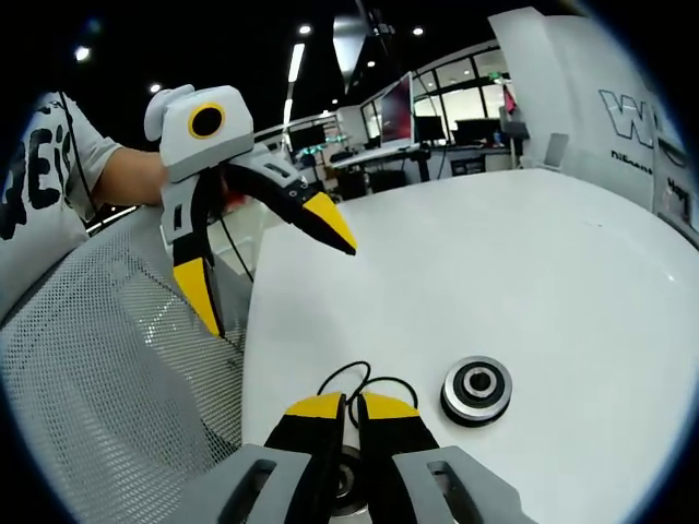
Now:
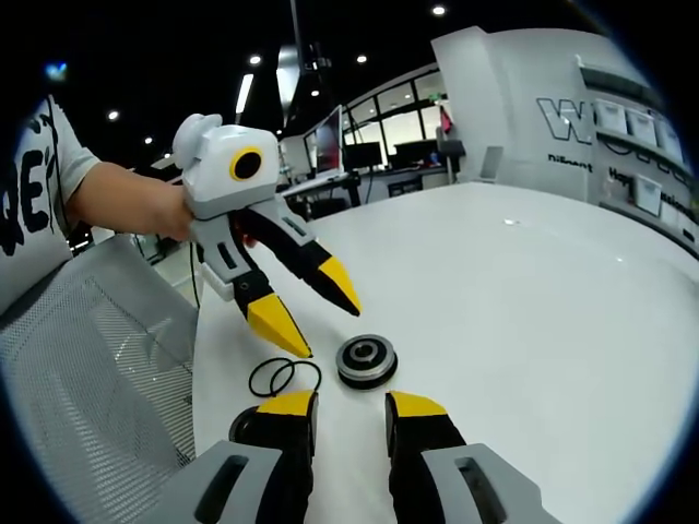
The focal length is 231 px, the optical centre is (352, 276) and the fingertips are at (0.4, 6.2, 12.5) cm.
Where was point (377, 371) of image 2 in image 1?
[494, 411]
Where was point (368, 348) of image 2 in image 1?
[485, 378]
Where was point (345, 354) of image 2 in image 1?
[457, 383]
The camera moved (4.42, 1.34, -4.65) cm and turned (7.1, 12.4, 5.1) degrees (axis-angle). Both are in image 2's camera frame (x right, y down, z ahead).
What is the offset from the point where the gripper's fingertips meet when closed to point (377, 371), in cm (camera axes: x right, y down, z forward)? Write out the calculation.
Same point in image 1: (494, 411)
Lens distortion: too large to triangulate
Depth ≈ 14.0 cm
Right of the camera ≈ 1.6 cm
Down from the camera ≈ 6.2 cm
From the fingertips = (right, down, depth) - fingertips = (1.6, 6.2, 14.0) - (0.4, 6.2, 12.5) = (1.2, 0.0, 1.5) cm
Would the fingertips close on that exact spot? maybe
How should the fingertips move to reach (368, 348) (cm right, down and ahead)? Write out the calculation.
Same point in image 1: (485, 378)
Lens distortion: too large to triangulate
Depth ≈ 15.8 cm
Right of the camera ≈ 1.2 cm
Down from the camera ≈ 5.1 cm
From the fingertips = (right, down, depth) - fingertips = (1.2, 5.1, 15.8) - (0.4, 6.2, 12.5) = (0.8, -1.1, 3.3) cm
Would the fingertips close on that exact spot? no
